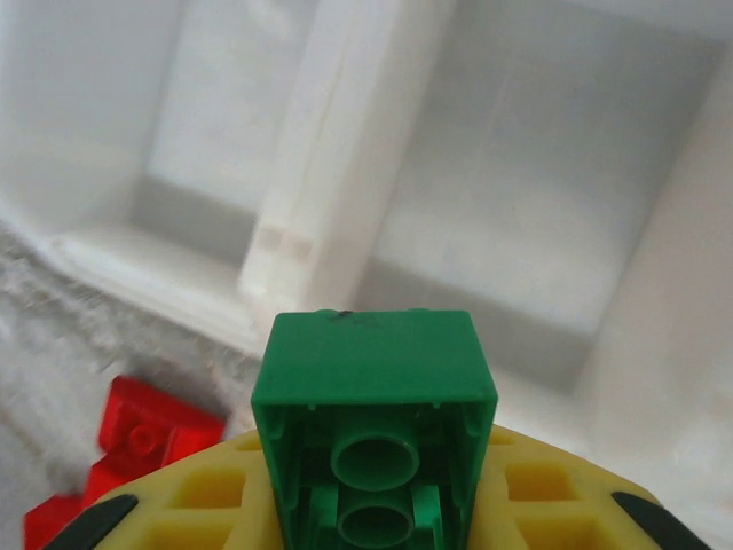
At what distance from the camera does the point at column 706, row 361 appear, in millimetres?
108 millimetres

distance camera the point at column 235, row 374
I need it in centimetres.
22.1 centimetres

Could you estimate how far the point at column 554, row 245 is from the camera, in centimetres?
18.1 centimetres

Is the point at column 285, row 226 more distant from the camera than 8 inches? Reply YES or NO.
NO

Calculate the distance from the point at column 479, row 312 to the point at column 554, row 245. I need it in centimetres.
4.1 centimetres

